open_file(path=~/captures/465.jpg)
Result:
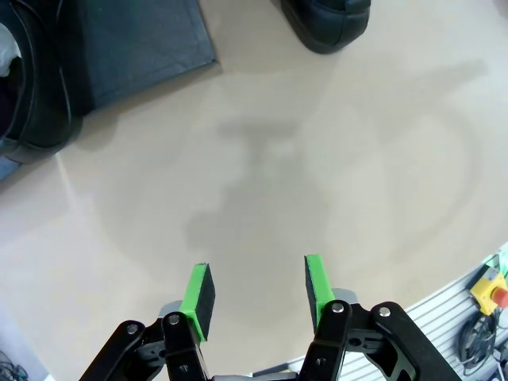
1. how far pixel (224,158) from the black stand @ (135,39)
15.2 centimetres
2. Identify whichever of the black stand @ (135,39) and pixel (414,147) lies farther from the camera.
pixel (414,147)
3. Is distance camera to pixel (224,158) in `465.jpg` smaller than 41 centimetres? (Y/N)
Y
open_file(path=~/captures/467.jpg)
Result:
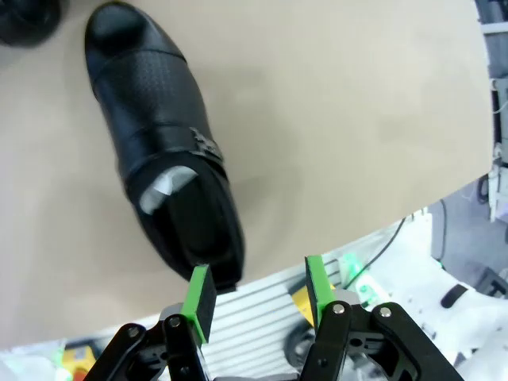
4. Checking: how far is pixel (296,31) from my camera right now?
26.0 centimetres
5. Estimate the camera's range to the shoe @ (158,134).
18.3 centimetres
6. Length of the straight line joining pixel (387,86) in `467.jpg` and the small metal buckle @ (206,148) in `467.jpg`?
23.5 centimetres
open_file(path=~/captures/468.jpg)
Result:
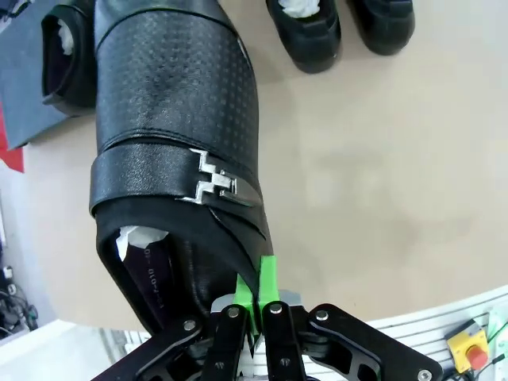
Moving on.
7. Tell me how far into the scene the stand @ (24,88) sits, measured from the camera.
36.3 centimetres
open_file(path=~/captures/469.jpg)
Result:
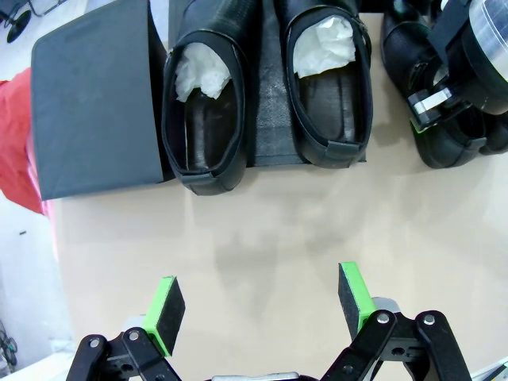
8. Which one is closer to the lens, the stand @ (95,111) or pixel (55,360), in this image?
the stand @ (95,111)
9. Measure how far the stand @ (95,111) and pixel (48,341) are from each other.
191.1 centimetres
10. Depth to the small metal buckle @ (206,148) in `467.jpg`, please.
19.8 centimetres
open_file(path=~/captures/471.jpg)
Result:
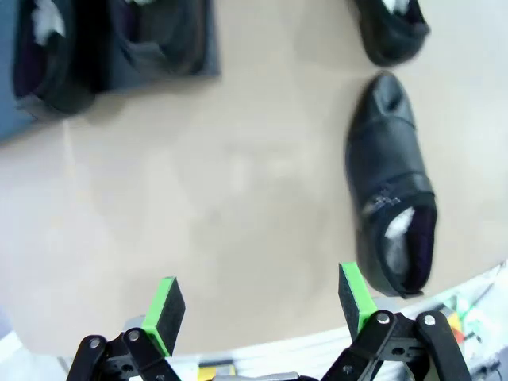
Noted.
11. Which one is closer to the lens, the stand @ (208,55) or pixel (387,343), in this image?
pixel (387,343)
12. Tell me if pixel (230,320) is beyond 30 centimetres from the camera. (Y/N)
Y
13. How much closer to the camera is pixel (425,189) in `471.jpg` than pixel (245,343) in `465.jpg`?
6.5 centimetres
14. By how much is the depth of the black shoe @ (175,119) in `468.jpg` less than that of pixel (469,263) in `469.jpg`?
19.8 centimetres
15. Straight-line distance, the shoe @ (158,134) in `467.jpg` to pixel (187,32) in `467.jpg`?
12.4 centimetres
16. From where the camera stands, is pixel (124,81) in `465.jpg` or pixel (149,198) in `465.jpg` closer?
pixel (124,81) in `465.jpg`
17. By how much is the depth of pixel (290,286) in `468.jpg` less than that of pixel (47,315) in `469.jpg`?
102.2 centimetres
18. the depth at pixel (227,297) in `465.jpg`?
32.2 centimetres
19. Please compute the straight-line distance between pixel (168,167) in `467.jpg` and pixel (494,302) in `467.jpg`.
47.6 centimetres
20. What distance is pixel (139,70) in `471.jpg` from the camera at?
20.8 centimetres
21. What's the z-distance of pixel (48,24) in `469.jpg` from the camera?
163.7 centimetres
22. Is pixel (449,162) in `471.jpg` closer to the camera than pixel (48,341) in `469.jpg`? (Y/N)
Y
